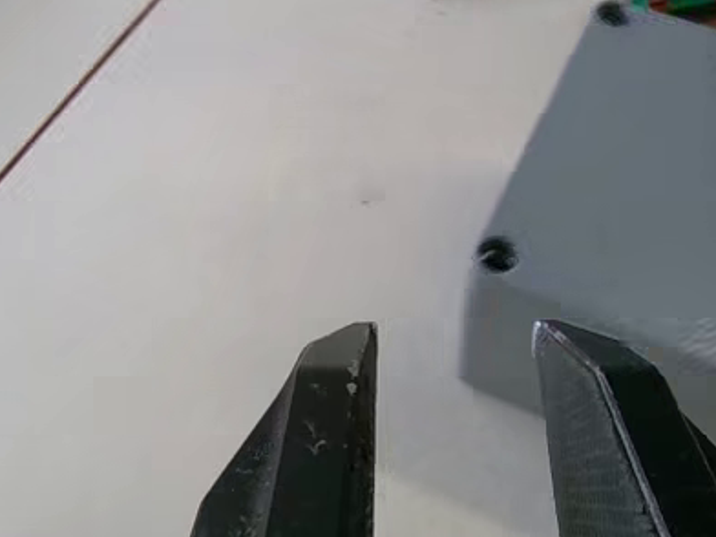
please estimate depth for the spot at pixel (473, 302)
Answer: ~14.1 cm
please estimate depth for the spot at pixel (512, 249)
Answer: ~13.3 cm
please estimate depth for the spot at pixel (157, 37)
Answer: ~24.0 cm
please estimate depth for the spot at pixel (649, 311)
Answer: ~12.4 cm
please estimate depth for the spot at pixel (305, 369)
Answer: ~7.9 cm
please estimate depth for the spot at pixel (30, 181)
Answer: ~21.2 cm
